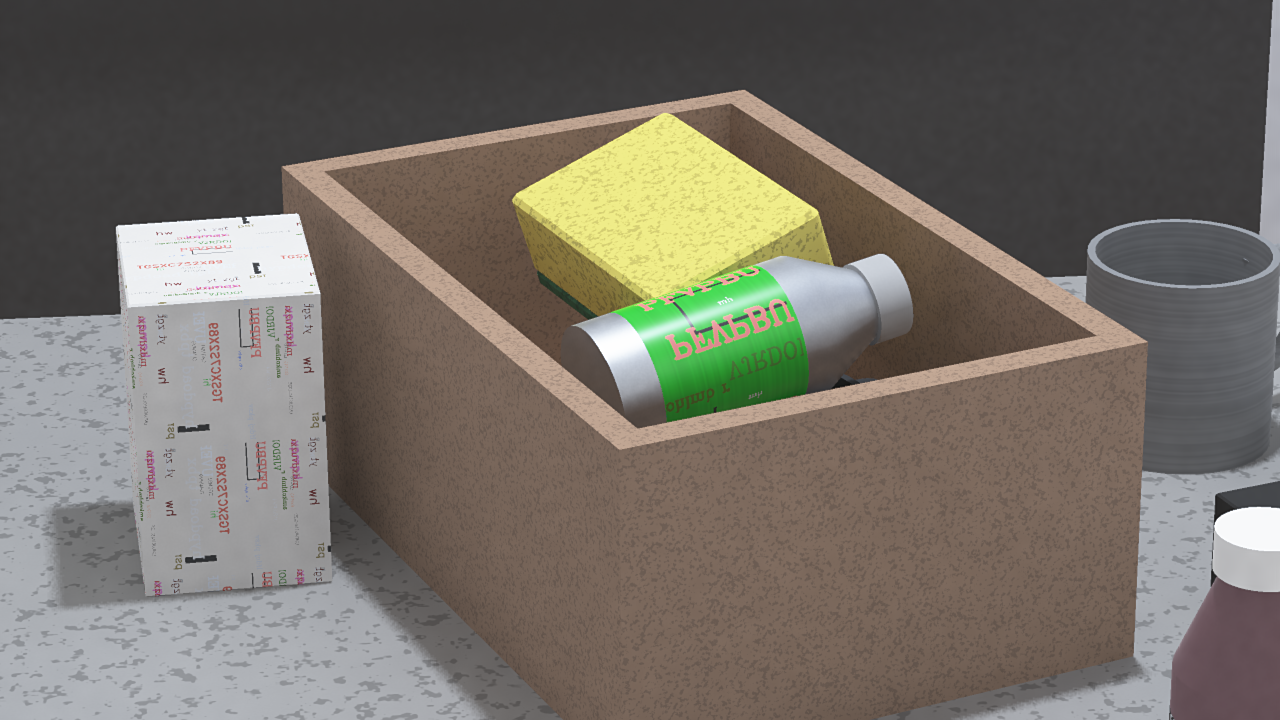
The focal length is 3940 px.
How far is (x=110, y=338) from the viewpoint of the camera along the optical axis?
1.670 meters

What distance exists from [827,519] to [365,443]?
240 mm

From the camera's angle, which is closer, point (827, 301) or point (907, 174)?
point (827, 301)

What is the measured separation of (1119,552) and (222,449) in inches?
12.74

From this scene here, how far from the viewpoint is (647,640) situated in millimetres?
1295

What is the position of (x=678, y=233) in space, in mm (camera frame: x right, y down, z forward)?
(14, -46, 1425)

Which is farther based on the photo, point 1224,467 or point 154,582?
point 1224,467

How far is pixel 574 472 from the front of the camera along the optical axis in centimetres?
130.2

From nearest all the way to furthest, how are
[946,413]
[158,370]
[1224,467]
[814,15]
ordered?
1. [946,413]
2. [158,370]
3. [1224,467]
4. [814,15]

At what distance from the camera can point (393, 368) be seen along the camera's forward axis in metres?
1.440

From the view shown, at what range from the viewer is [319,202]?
1.481m

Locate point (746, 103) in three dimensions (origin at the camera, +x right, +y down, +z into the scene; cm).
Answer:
(4.3, -10.3, 157.8)

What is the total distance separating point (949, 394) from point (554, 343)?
11.81 inches

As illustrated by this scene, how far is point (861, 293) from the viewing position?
4.523ft

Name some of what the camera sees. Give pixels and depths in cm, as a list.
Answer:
- sponge [658,219]: 143.6 cm

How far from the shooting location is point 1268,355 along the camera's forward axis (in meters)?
1.534

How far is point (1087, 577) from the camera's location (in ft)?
4.490

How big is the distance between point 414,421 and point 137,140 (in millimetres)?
629
